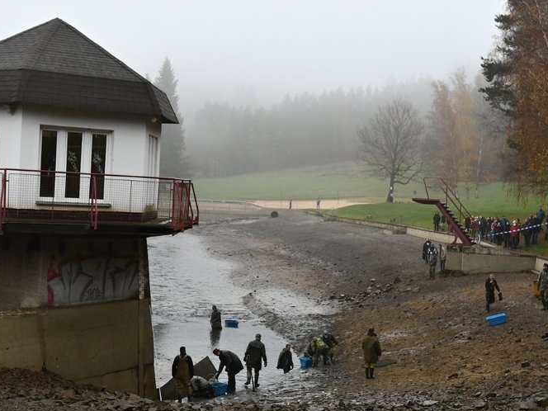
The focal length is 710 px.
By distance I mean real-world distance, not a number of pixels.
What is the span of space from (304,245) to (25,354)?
4357 centimetres

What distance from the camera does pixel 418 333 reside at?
26346mm

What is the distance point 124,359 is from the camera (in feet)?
66.0

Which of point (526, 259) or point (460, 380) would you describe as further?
point (526, 259)

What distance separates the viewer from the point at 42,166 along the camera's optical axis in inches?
720

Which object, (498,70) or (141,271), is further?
(498,70)

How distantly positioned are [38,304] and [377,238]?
3956 cm

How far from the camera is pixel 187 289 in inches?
1658

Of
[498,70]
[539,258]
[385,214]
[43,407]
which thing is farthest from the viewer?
[385,214]

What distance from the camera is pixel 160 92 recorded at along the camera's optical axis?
21069mm

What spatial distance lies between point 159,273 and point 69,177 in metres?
29.9

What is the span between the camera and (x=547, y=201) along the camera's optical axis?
6130 cm

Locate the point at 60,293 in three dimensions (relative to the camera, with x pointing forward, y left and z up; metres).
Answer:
(18.58, 5.58, -2.30)

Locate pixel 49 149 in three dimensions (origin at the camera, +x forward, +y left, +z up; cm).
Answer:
(1839, 584, 145)

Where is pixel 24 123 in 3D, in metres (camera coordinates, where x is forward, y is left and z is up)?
(17.79, 6.30, 2.07)

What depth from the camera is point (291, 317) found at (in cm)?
3388

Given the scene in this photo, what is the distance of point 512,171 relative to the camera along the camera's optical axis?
42308 millimetres

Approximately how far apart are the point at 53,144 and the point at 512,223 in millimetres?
33451

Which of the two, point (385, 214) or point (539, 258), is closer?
point (539, 258)

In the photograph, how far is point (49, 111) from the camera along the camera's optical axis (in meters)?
18.2

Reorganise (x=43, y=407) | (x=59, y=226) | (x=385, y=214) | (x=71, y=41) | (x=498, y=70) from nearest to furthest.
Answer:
(x=43, y=407) → (x=59, y=226) → (x=71, y=41) → (x=498, y=70) → (x=385, y=214)

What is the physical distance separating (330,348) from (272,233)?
1915 inches

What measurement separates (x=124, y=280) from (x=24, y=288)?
8.96 feet
